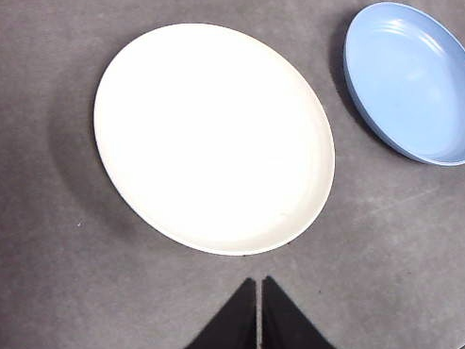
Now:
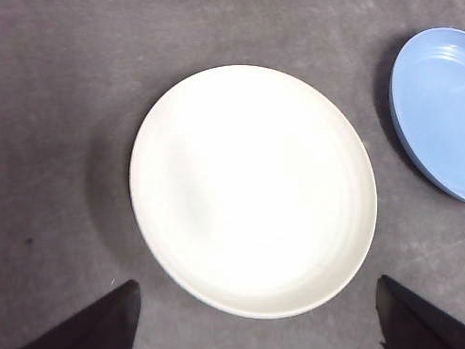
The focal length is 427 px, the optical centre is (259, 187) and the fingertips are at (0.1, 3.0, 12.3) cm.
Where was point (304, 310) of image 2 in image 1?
[268, 250]
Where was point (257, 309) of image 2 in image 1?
[227, 249]
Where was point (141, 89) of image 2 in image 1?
[102, 44]
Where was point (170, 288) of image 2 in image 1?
[138, 231]
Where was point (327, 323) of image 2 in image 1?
[290, 267]
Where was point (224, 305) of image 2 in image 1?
[193, 243]
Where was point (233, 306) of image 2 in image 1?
[203, 245]
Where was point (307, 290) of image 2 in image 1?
[271, 233]
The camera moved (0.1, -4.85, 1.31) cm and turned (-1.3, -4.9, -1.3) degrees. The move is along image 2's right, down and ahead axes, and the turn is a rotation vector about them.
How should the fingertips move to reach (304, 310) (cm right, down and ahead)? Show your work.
Match in image 1: (268, 250)
Lens distortion: small
With the camera's turn undone = (268, 250) rotated by (1.3, 4.9, 1.3) degrees = (303, 241)
Disparity in y = 241 - 310 = -69 px
Pixels from centre = 241 - 187 = 54 px
Depth = (focal length · move down - pixels from centre · move ahead) / disparity = (427 · (-4.85) - 54 · 1.31) / (-69) = (-2070.95 - 70.74) / (-69) = -2141.69 / (-69) = 31.0 cm
Right of the camera = (x - centre x) · depth / focal length = (304 - 259) · 31.0 / 427 = 3.3 cm
Down from the camera = (y - centre y) · depth / focal length = (310 - 187) · 31.0 / 427 = 8.9 cm
Offset = (right, down, depth) - fingertips = (3.3, 8.9, 31.0) - (0.1, 3.0, 12.3) = (3.2, 5.9, 18.7) cm
Between the fingers? no
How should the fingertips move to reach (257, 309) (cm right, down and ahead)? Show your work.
Match in image 1: (227, 249)
Lens distortion: small
With the camera's turn undone = (227, 249) rotated by (1.3, 4.9, 1.3) degrees = (262, 239)
Disparity in y = 239 - 309 = -70 px
Pixels from centre = 239 - 187 = 52 px
Depth = (focal length · move down - pixels from centre · move ahead) / disparity = (427 · (-4.85) - 52 · 1.31) / (-70) = (-2070.95 - 68.12) / (-70) = -2139.07 / (-70) = 30.6 cm
Right of the camera = (x - centre x) · depth / focal length = (257 - 259) · 30.6 / 427 = -0.1 cm
Down from the camera = (y - centre y) · depth / focal length = (309 - 187) · 30.6 / 427 = 8.7 cm
Offset = (right, down, depth) - fingertips = (-0.1, 8.7, 30.6) - (0.1, 3.0, 12.3) = (-0.2, 5.7, 18.3) cm
Between the fingers? no
